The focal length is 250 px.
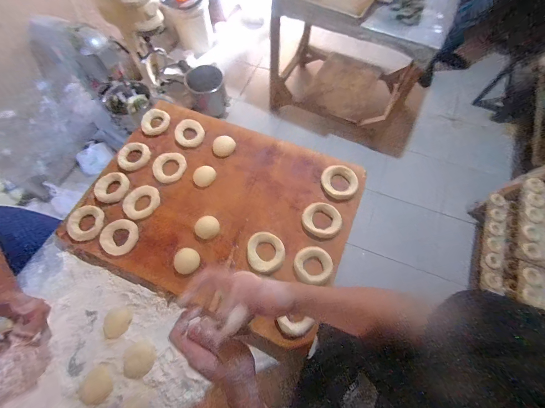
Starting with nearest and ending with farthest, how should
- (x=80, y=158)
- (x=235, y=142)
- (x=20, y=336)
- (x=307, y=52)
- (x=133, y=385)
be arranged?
(x=20, y=336)
(x=133, y=385)
(x=235, y=142)
(x=80, y=158)
(x=307, y=52)

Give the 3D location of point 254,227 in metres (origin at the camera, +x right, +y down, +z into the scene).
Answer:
(-0.042, 0.053, 0.559)

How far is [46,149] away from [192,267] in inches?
66.11

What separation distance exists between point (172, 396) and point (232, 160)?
0.507 meters

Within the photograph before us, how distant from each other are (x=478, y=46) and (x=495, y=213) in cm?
149.1

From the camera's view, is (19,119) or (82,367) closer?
(82,367)

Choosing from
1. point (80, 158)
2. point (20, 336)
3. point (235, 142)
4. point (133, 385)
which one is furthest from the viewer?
point (80, 158)

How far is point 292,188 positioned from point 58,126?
5.840 feet

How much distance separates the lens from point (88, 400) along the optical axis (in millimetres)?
450

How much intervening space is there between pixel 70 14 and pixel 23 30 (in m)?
0.258

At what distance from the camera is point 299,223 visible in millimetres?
556

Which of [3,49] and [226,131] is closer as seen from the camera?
[226,131]

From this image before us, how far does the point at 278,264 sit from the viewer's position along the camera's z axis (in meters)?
0.512

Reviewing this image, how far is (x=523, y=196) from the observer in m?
1.180

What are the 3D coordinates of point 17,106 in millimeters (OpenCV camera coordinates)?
(-1432, -548, 1389)

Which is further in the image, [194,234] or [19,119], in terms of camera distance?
[19,119]

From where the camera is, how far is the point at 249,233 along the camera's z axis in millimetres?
554

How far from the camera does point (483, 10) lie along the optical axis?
177.5 centimetres

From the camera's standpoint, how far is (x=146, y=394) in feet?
1.515

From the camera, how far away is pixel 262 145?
25.07 inches

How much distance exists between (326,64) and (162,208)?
1927 mm

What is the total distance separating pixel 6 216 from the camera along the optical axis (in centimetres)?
62.8

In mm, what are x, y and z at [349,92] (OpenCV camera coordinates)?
(613, -885, 1962)
